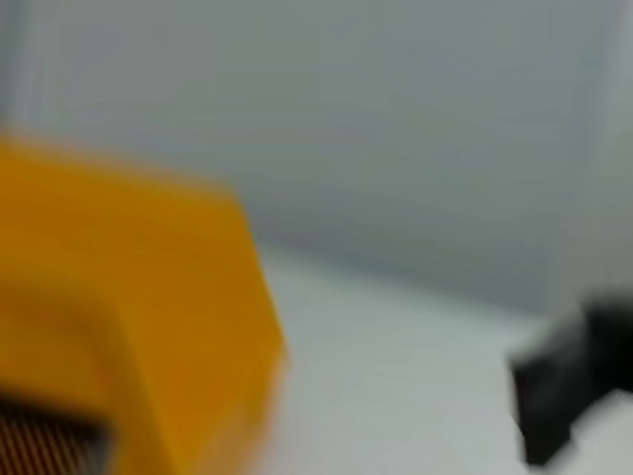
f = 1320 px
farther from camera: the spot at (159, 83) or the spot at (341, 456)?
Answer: spot at (159, 83)
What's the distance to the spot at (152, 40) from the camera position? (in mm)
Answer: 895
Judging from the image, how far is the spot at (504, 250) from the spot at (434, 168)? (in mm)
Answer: 75
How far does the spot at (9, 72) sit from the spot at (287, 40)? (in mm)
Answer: 196
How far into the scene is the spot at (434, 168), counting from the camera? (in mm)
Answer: 909
